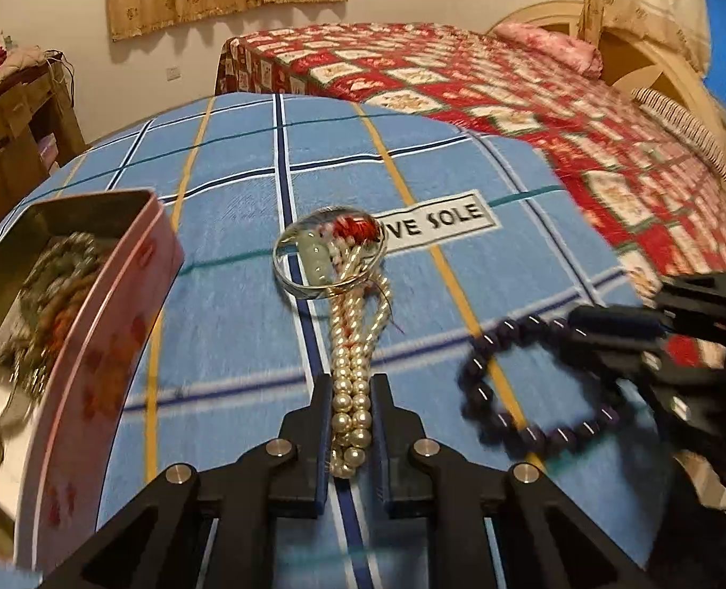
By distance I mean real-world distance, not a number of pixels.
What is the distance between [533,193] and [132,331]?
0.261 m

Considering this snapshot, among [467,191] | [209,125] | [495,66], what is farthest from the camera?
[495,66]

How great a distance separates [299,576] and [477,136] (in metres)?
0.302

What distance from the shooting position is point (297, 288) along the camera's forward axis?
161mm

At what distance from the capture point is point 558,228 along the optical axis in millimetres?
188

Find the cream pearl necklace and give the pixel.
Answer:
(353, 359)

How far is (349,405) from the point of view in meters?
0.118

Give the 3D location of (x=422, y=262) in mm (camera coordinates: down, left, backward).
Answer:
(-18, -33, -180)

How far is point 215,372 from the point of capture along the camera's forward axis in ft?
0.439

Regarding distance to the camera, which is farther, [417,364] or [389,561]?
[417,364]

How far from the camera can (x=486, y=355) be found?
5.64 inches

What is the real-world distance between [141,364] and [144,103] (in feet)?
7.217

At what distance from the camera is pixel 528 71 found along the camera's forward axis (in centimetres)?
73.6

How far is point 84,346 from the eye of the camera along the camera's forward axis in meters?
0.094

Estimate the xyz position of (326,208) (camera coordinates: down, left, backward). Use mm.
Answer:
(-52, 22, -193)

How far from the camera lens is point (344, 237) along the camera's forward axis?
0.178 metres

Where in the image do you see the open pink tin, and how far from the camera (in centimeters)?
(79, 359), 9.1 centimeters

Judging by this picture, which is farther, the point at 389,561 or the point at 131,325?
the point at 131,325

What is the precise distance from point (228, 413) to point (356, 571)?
0.269 ft
